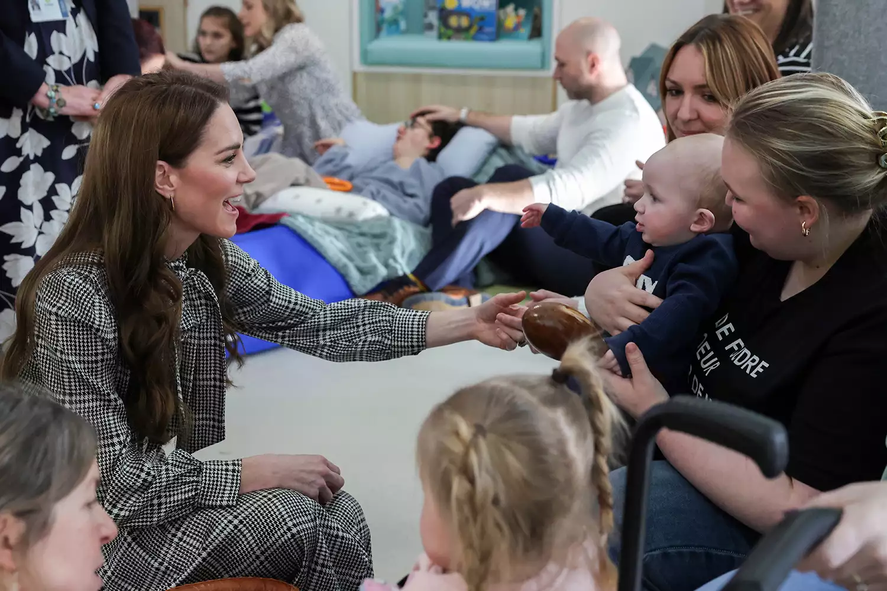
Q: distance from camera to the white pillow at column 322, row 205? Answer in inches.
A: 152.6 in.
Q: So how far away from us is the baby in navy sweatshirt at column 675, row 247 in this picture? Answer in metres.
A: 2.236 m.
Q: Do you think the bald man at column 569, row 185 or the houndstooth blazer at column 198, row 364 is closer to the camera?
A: The houndstooth blazer.
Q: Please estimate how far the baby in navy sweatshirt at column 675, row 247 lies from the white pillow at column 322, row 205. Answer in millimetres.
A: 1791 mm.
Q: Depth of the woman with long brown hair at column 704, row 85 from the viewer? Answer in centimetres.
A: 244.5 cm.
